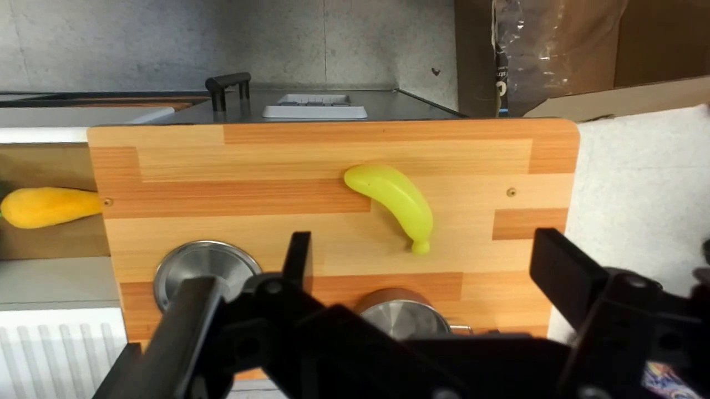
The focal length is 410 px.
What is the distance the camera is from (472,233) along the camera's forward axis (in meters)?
0.364

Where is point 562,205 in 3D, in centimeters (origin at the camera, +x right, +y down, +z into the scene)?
(18.3, 0.5, 36.0)

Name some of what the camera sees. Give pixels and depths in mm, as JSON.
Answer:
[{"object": "counter", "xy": [183, 233], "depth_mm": 346}, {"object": "lid", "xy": [208, 262], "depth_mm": 356}, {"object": "pot", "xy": [404, 318], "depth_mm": 370}, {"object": "banana", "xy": [402, 200], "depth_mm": 332}]

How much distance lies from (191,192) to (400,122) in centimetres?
18.0

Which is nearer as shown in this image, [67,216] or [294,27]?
[67,216]

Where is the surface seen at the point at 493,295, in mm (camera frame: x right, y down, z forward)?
(130, 89, 383)

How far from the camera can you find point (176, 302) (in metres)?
0.105

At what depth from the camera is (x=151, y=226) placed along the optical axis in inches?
13.48

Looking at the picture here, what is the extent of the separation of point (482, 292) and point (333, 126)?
20.7cm

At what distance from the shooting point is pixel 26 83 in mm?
801

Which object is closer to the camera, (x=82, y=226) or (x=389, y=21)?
(x=82, y=226)

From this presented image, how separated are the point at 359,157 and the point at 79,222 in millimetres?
329

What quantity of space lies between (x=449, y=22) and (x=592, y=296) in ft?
2.631

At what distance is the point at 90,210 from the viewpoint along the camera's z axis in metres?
0.424

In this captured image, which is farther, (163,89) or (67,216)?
(163,89)

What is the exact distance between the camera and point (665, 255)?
98.1 cm

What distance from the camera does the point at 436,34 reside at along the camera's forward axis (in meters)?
0.821

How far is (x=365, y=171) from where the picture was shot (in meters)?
0.332
